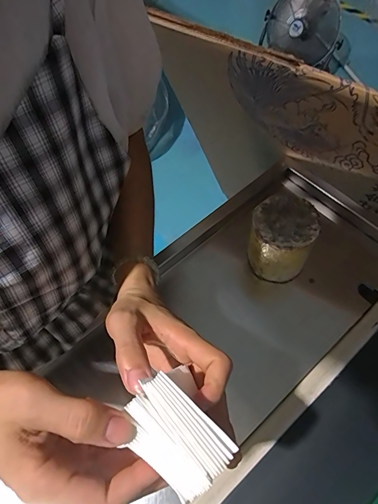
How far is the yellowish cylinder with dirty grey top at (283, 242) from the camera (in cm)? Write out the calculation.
Opposite edges: (284, 190), (284, 282)
Actual size ≈ 12.4 cm
Apparent size = 282 − 190 = 92 px
Focal length ≈ 340 px
Distance = focal length × actual size / apparent size = 340 × 12.4 / 92 = 45.8 cm
